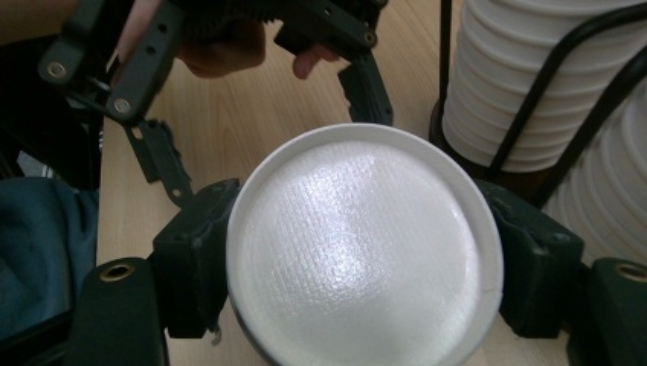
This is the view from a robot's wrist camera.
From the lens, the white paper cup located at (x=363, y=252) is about 79 mm away.
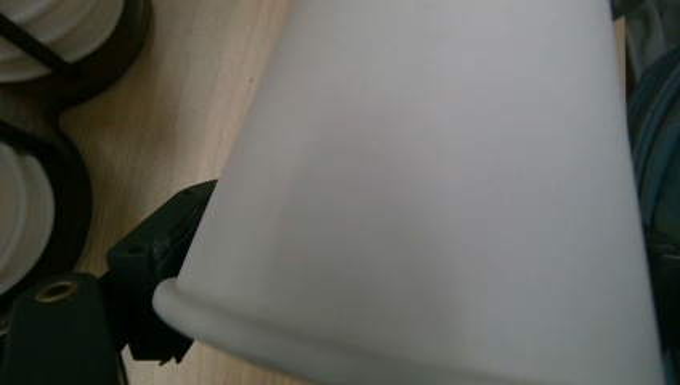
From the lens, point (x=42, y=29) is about 133 mm away.
